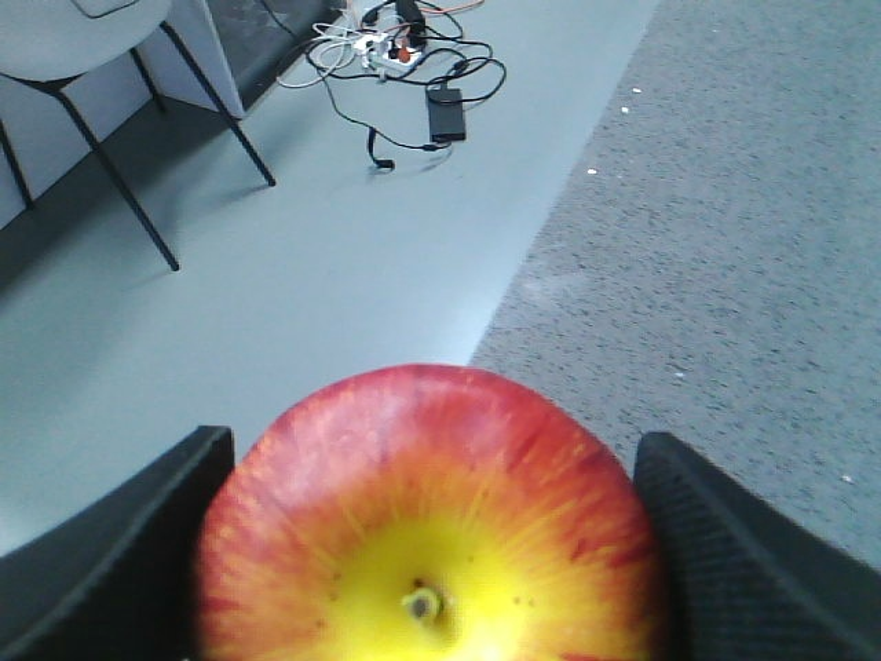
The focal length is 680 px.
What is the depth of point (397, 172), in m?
1.823
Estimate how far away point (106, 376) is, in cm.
148.2
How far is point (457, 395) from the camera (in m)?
0.101
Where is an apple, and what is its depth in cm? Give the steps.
Pixel: (423, 512)
Endpoints: (207, 512), (644, 512)
Size in the image = 644 - 207 = 437 px
Physical size ~ 6.2 cm
Distance from the camera = focal length * physical size / size in the image = 680 * 6.2 / 437 = 9.6 cm
